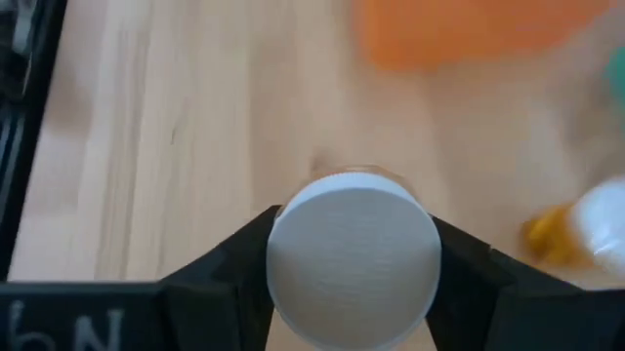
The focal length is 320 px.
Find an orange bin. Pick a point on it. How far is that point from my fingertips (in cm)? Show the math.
Where the fingertips would meet: pixel (343, 228), depth: about 10.9 cm
Orange bin: pixel (420, 33), depth: about 23.7 cm
Ahead = object depth - fingertip depth = 23.7 - 10.9 = 12.8 cm
Right of the fingertips: about 7.1 cm
Down from the fingertips: about -12.6 cm
Straight-line distance = sqrt(ahead^2 + right^2 + down^2) = sqrt(12.8^2 + 7.1^2 + (-12.6)^2) = 19.3 cm
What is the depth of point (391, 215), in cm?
7.7
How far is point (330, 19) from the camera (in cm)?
28.1
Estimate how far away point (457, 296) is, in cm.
7.6
